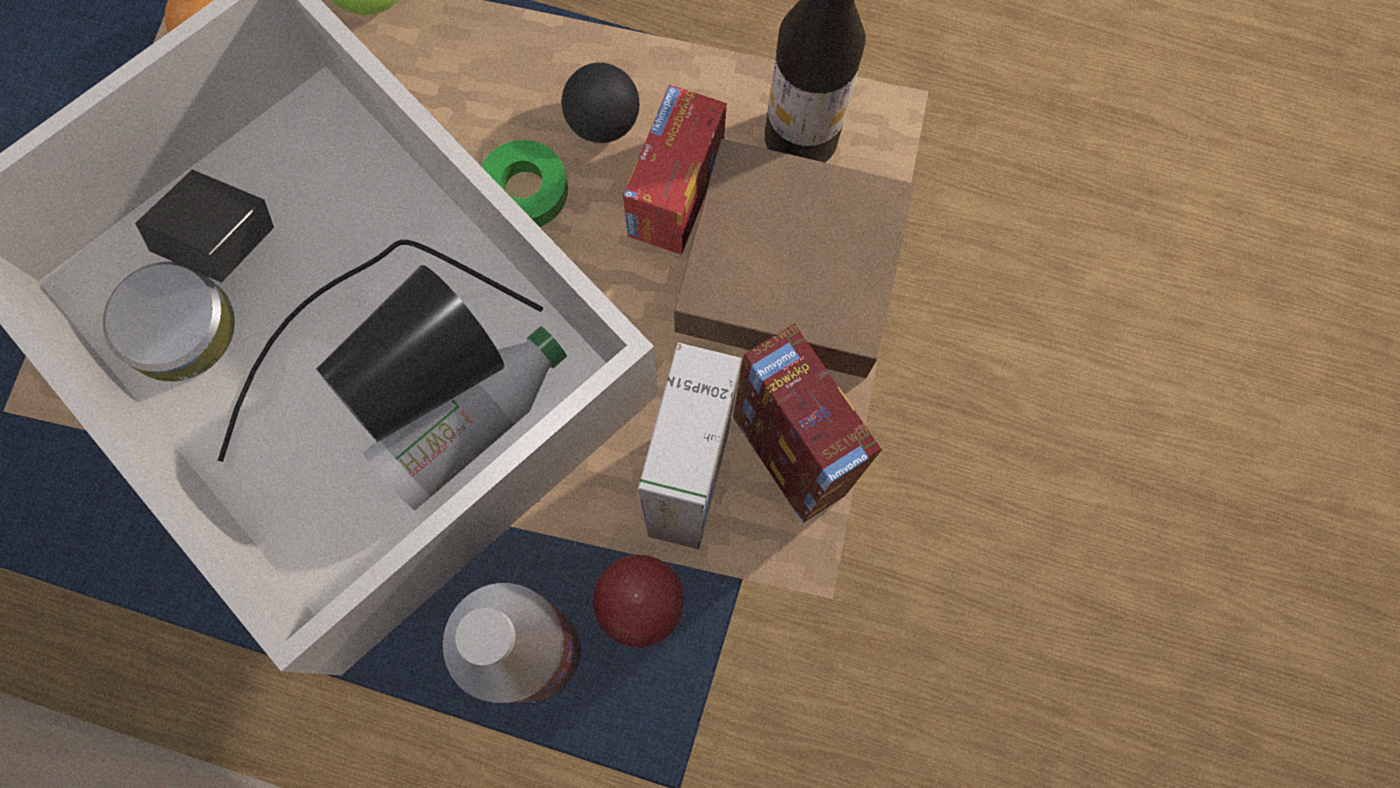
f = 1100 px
Measure how far point (224, 519) and the block near (205, 225) are from each other.
1) 213 millimeters
2) 426 millimeters
Answer: 1)
What is the true 3D distance from the cup near (410, 356) to the can near (168, 322)?
1) 145 millimeters
2) 58 millimeters
3) 228 millimeters
4) 92 millimeters
Answer: 3)
distance from camera to the cup near (410, 356)?
1) 289 millimeters
2) 186 millimeters
3) 698 millimeters
4) 449 millimeters
Answer: 3)
